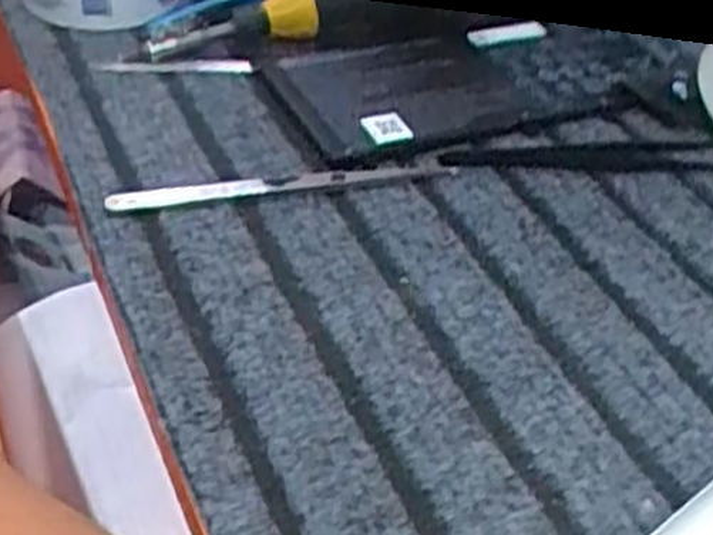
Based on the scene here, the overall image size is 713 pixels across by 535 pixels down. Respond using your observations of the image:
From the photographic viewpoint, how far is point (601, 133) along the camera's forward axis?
1.421ft

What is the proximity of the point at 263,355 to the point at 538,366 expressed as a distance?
0.088 metres

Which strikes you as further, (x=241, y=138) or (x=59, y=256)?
(x=59, y=256)

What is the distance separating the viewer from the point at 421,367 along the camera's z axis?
0.319 meters

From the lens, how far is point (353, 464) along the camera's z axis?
28.7cm

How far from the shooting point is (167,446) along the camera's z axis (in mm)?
291

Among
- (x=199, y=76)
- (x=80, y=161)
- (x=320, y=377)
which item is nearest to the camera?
(x=320, y=377)

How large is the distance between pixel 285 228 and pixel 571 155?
13.2cm

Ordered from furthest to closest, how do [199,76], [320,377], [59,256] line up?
[59,256] → [199,76] → [320,377]

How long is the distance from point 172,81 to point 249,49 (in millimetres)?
38

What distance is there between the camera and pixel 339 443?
0.293 m

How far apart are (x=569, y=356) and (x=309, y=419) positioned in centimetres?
9.0

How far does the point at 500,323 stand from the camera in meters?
0.336

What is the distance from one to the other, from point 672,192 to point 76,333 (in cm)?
25.5

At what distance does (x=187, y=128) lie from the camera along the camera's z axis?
1.354 ft

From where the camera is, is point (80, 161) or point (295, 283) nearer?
point (295, 283)

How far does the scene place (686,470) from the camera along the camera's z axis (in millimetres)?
296

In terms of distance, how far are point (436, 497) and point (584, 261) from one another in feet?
0.405

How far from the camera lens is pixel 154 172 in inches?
15.13

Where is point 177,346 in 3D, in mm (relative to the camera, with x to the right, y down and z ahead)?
(-56, 25, 316)

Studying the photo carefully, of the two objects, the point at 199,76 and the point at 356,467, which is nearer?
the point at 356,467

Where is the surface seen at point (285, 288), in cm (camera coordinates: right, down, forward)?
(-2.4, 0.7, 34.3)

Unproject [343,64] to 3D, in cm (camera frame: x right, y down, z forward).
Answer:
(-0.6, -8.9, 44.2)
